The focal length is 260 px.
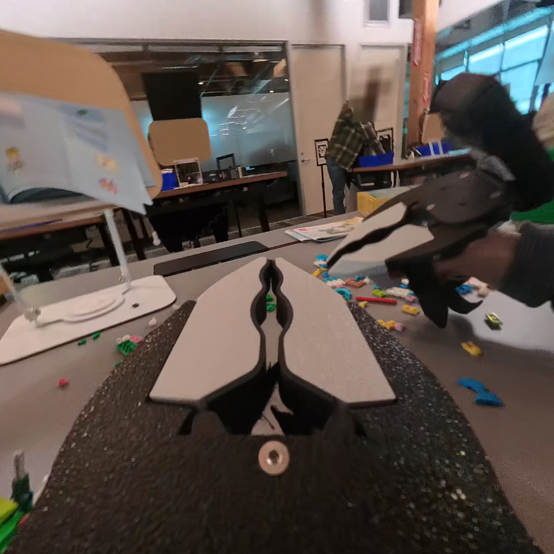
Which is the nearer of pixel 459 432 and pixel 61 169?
pixel 459 432

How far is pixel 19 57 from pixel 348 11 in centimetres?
514.3

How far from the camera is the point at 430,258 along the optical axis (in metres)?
0.21

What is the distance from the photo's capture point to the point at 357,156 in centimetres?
281.1

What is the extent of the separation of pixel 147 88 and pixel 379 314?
1623 millimetres

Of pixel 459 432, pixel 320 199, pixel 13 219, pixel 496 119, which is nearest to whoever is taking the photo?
pixel 459 432

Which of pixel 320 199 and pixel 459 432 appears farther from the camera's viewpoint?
pixel 320 199

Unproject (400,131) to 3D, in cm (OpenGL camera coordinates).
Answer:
(224.5, 266.7, -478.5)

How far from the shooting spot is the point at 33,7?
8.255 feet

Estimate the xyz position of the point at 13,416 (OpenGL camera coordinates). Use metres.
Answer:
(-0.232, -0.123, -0.220)

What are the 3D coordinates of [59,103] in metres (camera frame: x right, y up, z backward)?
(-0.295, 0.235, -0.344)

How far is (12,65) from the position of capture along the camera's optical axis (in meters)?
0.32

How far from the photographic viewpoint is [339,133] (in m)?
2.75

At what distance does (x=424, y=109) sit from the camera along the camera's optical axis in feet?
10.62

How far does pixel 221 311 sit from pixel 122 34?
424.3 cm

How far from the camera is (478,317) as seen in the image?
0.893 feet

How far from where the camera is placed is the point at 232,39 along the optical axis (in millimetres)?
3301

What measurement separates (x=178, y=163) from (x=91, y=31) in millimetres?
2658

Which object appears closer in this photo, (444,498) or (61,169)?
(444,498)

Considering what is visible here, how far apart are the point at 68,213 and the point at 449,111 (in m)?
0.42

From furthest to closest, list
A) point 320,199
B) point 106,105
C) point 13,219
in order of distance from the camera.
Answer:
point 320,199 → point 106,105 → point 13,219

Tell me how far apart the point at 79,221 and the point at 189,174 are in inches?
28.07

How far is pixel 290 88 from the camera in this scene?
375.2 centimetres
